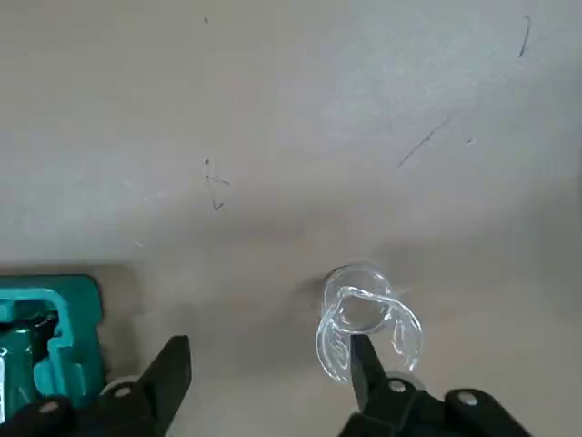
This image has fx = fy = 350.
Q: what is distance of the surface at (130, 76) to the camera
No need to be exact.
A: The depth is 0.21 metres.
Q: Give the depth of the small measuring cup at (365, 319) relative to the camera. No need to be exact.
A: Close to 0.23 metres.
Q: In terms of depth, which comes first from the camera: the surface at (142, 278) or the surface at (489, 128)?
A: That's the surface at (489, 128).
Q: What is the distance between the camera and the surface at (265, 145)? No need to be exact.
A: It's 0.21 metres away.
Q: Q: distance between the small measuring cup at (365, 319) and the surface at (130, 76)? No need to be exact.
A: About 0.21 metres apart.
Q: Report the depth value at the surface at (172, 194). No need to be exact.
A: 0.22 metres from the camera.
